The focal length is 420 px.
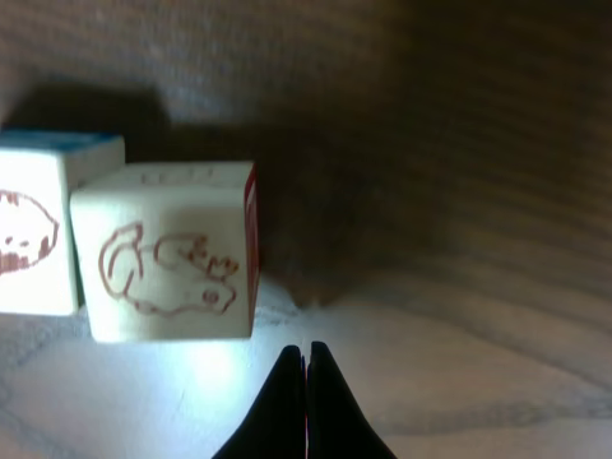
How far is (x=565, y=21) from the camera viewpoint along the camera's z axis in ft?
0.30

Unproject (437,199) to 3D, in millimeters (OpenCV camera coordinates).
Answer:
(33, -7, 103)

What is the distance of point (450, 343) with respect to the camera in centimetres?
11.6

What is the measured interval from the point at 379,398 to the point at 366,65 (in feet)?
0.30

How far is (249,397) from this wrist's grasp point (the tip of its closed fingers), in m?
0.03

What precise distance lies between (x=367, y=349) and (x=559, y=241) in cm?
5.8

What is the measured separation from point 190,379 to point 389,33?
0.335 feet

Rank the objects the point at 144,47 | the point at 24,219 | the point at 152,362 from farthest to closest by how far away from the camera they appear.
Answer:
the point at 152,362 > the point at 144,47 > the point at 24,219

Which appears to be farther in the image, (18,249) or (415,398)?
(415,398)

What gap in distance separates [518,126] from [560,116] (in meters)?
0.01

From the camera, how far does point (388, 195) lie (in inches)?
4.02

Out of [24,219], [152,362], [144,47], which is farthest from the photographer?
[152,362]

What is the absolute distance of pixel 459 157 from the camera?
10.0cm

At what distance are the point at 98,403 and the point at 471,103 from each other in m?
0.13

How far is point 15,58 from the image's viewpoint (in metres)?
0.09

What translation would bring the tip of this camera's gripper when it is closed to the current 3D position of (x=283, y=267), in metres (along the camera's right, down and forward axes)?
(-0.004, -0.025, 0.012)

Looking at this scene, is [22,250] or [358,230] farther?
[358,230]

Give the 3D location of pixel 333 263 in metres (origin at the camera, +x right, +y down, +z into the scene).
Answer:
(0.007, 0.009, 0.107)

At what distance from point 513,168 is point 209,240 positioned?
0.248 ft

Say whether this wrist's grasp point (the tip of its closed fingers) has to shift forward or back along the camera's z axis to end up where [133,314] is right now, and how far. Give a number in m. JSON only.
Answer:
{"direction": "back", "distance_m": 0.020}

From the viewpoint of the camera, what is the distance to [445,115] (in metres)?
0.10

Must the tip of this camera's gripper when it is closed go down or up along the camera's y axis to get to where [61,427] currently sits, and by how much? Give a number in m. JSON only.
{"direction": "down", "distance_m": 0.023}

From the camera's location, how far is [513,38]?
0.305 ft

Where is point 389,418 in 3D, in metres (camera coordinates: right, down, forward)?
(0.025, 0.056, 0.123)

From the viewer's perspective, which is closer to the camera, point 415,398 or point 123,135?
point 123,135

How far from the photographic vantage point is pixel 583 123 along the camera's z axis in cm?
9.9

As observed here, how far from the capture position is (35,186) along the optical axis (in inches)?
2.66
